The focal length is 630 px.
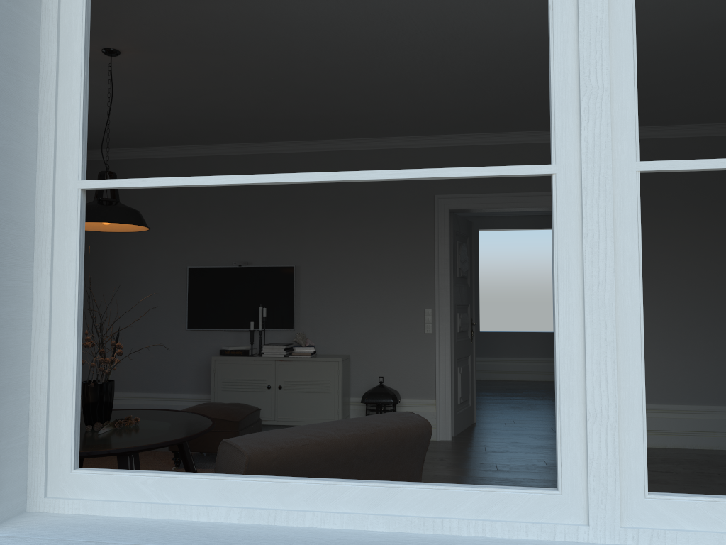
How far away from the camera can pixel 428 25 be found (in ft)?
11.4

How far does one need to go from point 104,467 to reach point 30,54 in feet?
13.1

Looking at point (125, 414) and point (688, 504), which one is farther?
point (125, 414)

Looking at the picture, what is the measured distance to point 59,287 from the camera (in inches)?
52.3

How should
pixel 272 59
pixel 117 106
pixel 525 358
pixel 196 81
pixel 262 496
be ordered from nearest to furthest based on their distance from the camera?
1. pixel 262 496
2. pixel 272 59
3. pixel 196 81
4. pixel 117 106
5. pixel 525 358

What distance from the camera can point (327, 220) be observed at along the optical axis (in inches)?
232

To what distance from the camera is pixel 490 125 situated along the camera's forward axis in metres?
5.41

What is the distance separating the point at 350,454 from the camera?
2.08 m

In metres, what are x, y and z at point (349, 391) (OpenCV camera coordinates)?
(-0.12, 1.13, 5.77)

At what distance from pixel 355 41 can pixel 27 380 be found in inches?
114

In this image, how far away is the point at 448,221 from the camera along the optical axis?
5.71 metres

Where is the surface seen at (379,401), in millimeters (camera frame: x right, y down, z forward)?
(137, 1092, 5173)

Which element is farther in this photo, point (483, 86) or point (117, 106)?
point (117, 106)

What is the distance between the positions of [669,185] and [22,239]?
17.6ft

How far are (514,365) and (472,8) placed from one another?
7.60 metres

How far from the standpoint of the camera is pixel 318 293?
231 inches

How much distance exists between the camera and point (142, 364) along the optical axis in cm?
610

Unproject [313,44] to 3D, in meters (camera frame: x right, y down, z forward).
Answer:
(-0.30, -1.32, 3.71)

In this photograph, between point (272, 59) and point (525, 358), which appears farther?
point (525, 358)

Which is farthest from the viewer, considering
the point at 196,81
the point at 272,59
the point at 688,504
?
the point at 196,81

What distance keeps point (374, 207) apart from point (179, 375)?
246 centimetres

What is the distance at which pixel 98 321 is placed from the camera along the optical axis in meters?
6.20

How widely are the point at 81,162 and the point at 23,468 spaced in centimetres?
65
